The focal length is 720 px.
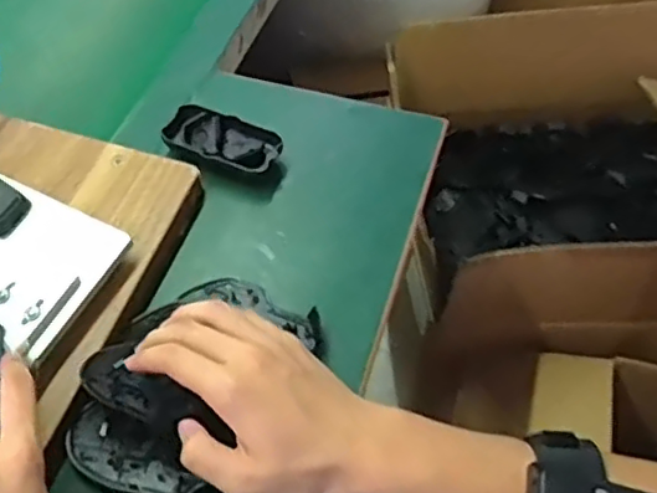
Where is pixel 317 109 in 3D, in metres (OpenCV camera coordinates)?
(-0.012, -0.133, 0.687)

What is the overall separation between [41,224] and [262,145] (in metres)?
0.207

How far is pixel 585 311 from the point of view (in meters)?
1.007

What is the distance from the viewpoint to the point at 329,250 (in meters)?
0.628

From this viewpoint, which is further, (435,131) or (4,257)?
(435,131)

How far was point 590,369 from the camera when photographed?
94.0cm

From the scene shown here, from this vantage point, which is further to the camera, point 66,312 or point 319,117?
point 319,117

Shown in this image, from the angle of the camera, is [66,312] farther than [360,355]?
No

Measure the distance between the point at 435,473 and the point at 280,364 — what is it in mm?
104

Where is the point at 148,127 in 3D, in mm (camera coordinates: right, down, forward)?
(-176, -116, 673)

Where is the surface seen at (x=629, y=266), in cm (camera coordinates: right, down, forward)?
(34.9, 1.7, 92.5)

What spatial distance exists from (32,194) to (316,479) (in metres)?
0.320

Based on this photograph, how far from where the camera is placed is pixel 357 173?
0.667 meters

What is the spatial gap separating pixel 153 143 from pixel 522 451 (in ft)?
1.306

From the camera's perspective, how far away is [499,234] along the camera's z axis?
1.055 m

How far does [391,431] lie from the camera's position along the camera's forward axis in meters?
0.442

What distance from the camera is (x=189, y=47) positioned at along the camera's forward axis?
2.440 feet

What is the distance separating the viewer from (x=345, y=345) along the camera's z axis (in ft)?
1.878

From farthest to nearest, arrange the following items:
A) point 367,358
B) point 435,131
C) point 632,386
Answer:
1. point 632,386
2. point 435,131
3. point 367,358

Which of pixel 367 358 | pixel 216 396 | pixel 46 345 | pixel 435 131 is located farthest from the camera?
pixel 435 131

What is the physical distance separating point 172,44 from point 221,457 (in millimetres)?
485

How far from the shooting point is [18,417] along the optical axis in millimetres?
379

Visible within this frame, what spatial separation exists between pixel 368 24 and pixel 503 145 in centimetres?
37.3
